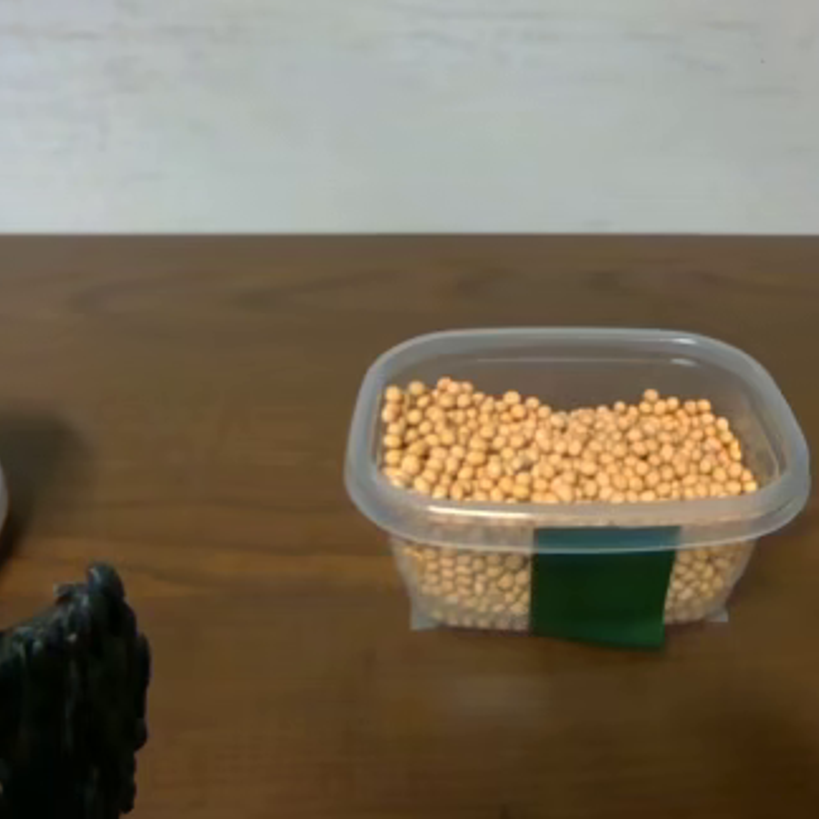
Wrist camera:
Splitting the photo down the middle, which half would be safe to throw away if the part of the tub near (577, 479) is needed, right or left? left
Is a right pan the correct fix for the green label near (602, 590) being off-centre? yes
